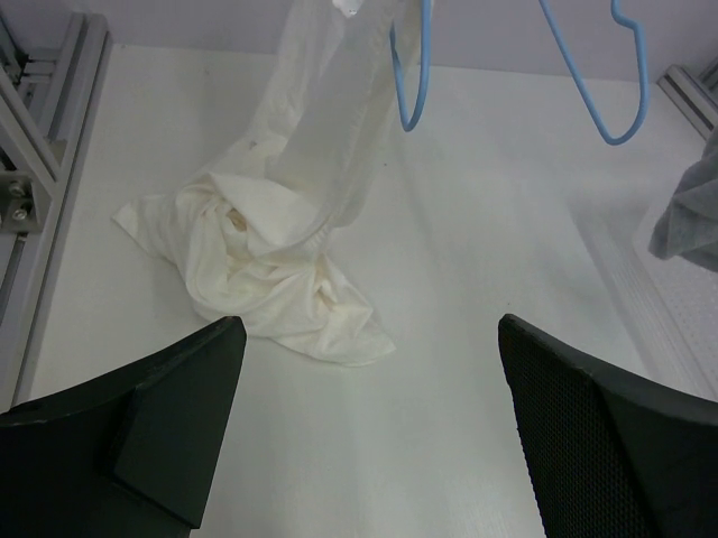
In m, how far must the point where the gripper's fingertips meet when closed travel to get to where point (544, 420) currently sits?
0.062

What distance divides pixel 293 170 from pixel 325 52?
140 mm

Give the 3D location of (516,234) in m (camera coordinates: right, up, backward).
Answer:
(0.199, 0.046, -0.573)

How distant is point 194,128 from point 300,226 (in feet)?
0.967

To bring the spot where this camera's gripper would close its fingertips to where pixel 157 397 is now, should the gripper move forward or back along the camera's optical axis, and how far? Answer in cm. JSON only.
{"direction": "back", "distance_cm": 5.8}

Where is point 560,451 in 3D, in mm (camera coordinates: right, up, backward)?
(45, -42, -101)

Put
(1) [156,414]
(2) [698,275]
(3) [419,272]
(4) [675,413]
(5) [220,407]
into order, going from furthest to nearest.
(2) [698,275], (3) [419,272], (5) [220,407], (1) [156,414], (4) [675,413]

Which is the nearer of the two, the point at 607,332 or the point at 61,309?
the point at 61,309

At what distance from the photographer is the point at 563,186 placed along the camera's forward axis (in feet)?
2.105

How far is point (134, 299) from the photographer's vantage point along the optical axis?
0.434 metres

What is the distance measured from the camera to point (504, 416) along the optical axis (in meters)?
0.440

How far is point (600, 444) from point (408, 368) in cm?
37.3

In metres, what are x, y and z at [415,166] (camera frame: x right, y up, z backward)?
(0.070, 0.143, -0.606)

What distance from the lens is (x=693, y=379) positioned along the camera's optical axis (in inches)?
19.86

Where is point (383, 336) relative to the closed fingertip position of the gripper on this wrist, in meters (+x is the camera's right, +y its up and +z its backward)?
(0.018, -0.050, -0.300)

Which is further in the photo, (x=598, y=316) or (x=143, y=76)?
(x=143, y=76)

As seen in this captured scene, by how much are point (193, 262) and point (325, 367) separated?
16.0 centimetres

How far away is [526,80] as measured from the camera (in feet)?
2.537

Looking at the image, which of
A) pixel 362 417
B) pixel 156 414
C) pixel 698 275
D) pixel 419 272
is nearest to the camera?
pixel 156 414

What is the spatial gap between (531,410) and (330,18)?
0.407 meters

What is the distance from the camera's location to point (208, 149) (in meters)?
0.552

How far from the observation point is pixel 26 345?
372 mm

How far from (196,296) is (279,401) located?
0.407 ft

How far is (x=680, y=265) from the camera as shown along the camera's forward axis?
60.0 centimetres

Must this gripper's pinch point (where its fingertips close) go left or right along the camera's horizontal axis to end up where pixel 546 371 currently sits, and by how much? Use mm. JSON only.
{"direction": "right", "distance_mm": 44}

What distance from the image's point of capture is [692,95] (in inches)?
31.45

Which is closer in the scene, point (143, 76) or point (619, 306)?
point (619, 306)
